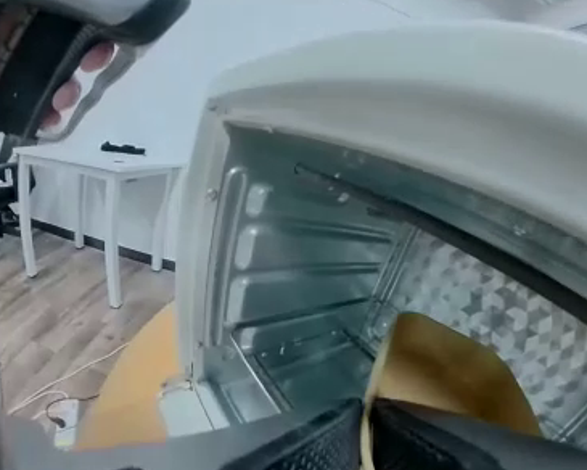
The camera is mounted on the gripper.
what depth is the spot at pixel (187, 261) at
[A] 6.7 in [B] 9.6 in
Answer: A
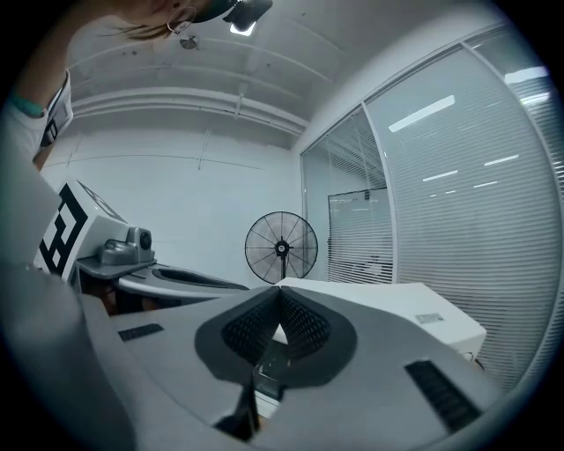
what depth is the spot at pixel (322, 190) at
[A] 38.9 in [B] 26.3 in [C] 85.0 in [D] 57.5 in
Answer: D
